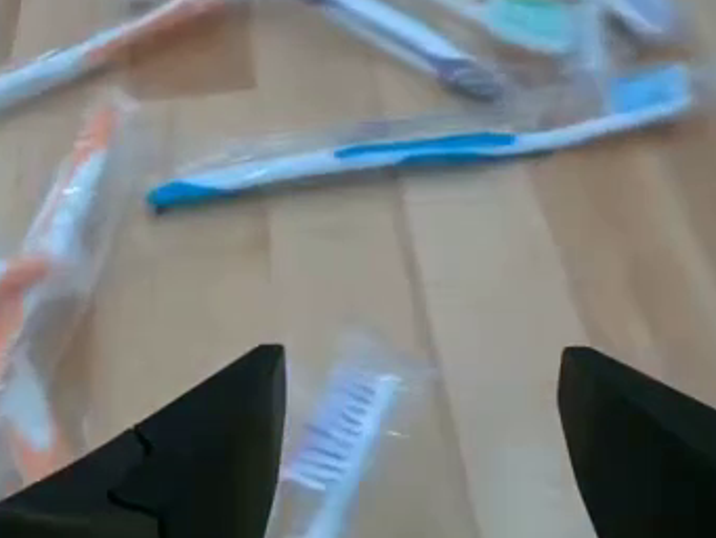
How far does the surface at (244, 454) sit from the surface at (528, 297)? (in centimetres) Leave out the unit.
13.4
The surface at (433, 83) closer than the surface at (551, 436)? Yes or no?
no
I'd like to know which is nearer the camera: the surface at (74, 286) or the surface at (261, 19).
surface at (74, 286)
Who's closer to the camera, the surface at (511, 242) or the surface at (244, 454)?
surface at (244, 454)
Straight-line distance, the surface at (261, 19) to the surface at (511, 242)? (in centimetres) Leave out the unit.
13.4
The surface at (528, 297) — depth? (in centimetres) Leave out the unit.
20.0
